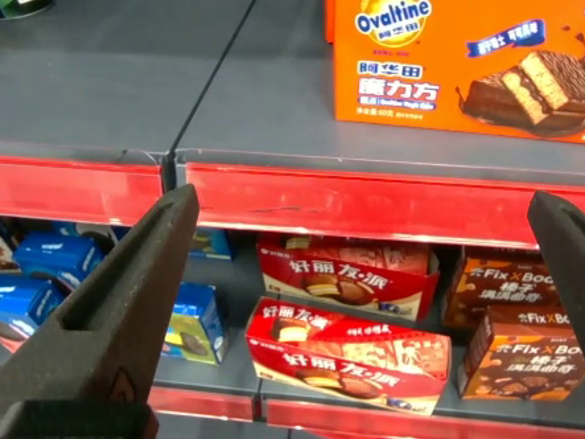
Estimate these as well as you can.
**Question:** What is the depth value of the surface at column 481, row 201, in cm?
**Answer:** Approximately 23.9cm.

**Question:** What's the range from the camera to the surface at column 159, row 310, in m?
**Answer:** It's roughly 0.098m from the lens.

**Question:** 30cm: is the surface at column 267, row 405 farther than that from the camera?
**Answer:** yes

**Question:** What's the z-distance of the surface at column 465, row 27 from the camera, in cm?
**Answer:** 21.3cm or so.

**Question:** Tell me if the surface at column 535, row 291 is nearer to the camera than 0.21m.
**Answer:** no

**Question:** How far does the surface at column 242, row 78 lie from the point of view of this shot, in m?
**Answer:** The depth is 0.327m.

